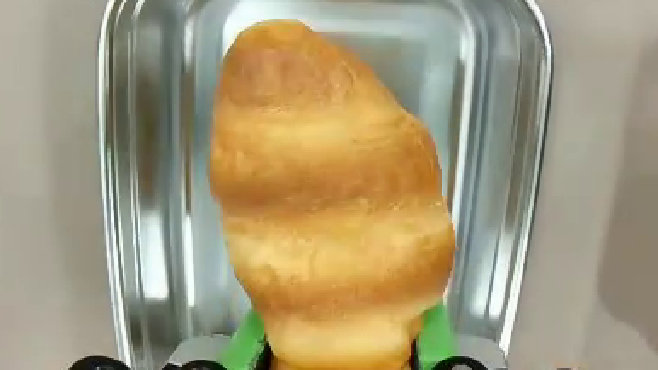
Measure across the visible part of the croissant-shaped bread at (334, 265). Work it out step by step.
Actual span ≈ 4.2 cm
Endpoints: (243, 285), (454, 240)
Span in the image = √((454 − 243)² + (285 − 240)²) = 216 px
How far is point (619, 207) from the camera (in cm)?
23.6
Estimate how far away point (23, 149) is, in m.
0.228
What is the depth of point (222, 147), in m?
0.112
